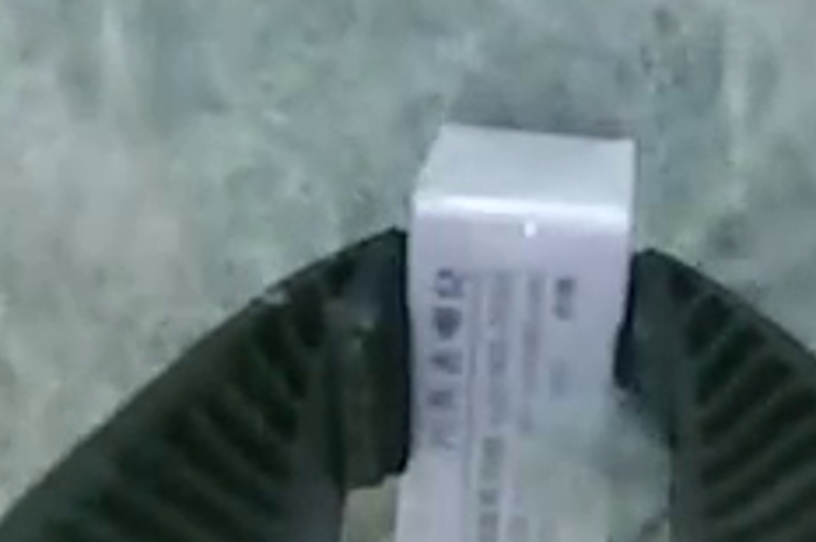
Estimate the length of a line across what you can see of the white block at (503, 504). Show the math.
True size: about 1.6 cm
Edges: (399, 500), (605, 509)
Size in the image = sqrt((605 - 399)^2 + (509 - 500)^2) = 206 px
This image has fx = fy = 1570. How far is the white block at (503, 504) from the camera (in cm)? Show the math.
Distance = focal length * true size / size in the image = 1570 * 1.6 / 206 = 12.2 cm
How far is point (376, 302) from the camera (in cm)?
11.5
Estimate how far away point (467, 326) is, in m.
0.118
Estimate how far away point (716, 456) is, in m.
0.105
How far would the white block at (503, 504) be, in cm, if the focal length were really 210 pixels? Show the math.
Distance = focal length * true size / size in the image = 210 * 1.6 / 206 = 1.6 cm
